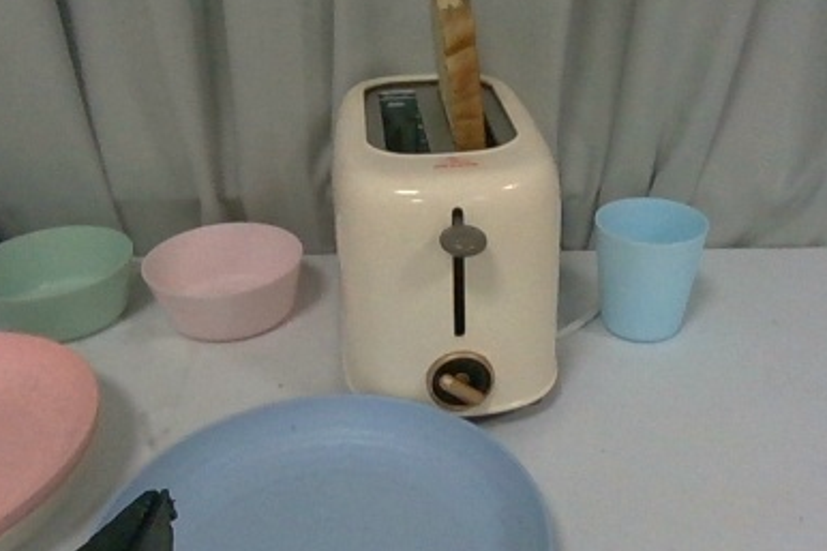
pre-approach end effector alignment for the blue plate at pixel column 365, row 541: left 4 centimetres, down 26 centimetres
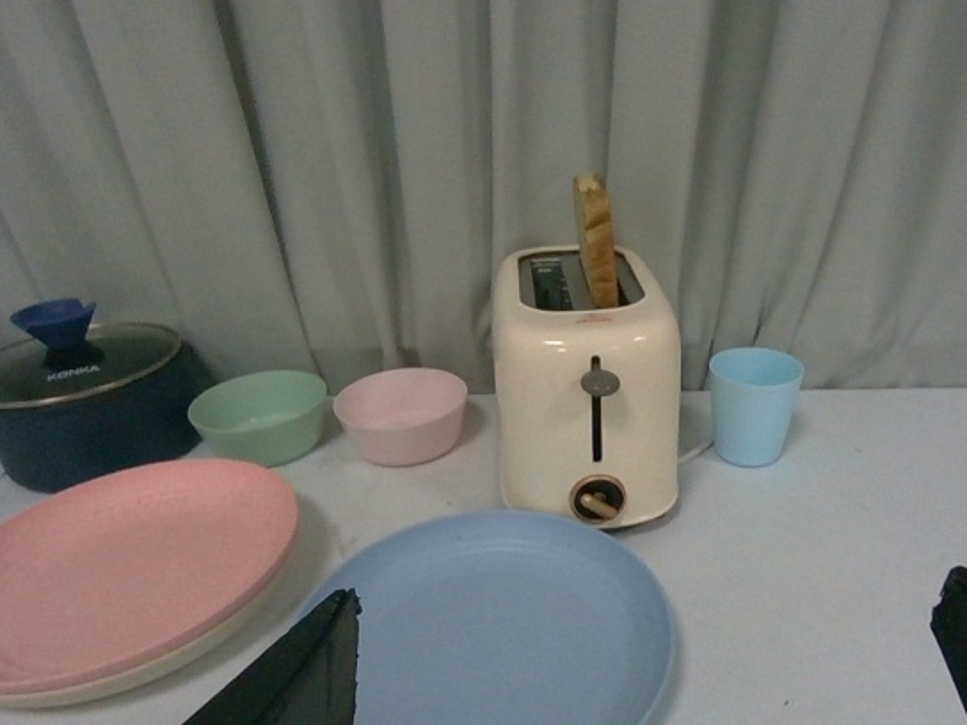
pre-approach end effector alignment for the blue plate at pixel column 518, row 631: left 4 centimetres, down 26 centimetres
